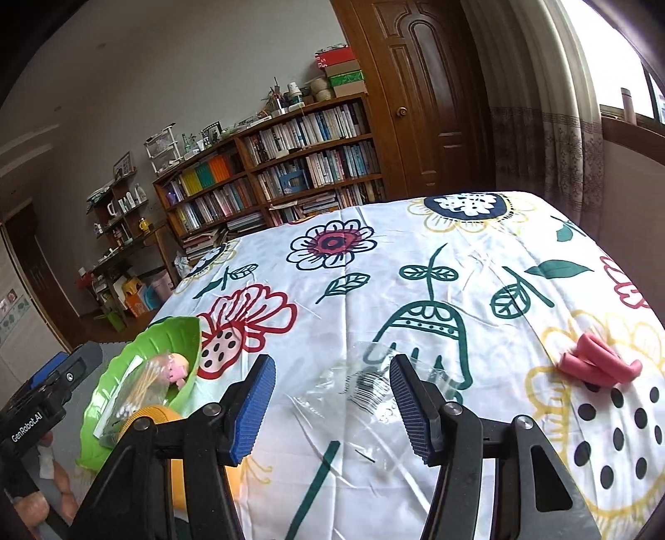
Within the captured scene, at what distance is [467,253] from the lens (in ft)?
0.969

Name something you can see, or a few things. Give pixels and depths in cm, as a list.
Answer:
- table [478, 266]: 27.0 cm
- barcode label [374, 386]: 19.2 cm

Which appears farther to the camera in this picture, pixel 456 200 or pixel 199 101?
pixel 199 101

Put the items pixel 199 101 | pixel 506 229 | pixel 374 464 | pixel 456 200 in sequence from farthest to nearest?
pixel 199 101
pixel 456 200
pixel 506 229
pixel 374 464

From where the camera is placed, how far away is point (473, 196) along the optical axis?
409 mm

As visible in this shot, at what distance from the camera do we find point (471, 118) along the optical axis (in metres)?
1.236

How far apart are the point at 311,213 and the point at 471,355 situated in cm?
154.7

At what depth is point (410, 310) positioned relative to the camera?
9.80 inches

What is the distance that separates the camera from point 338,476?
14.5 cm

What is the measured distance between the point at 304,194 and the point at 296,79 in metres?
0.798

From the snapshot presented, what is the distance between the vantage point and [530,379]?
15.1 cm

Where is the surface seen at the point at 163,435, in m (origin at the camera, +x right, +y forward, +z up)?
(-0.056, 0.060, -0.047)

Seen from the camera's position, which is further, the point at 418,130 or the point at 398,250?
the point at 418,130

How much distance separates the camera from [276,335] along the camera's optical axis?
273mm

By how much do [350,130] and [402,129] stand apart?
1.203 feet

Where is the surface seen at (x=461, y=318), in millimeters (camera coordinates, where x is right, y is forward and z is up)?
(121, 223, -25)

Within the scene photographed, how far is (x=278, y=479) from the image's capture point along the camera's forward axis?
0.151 meters
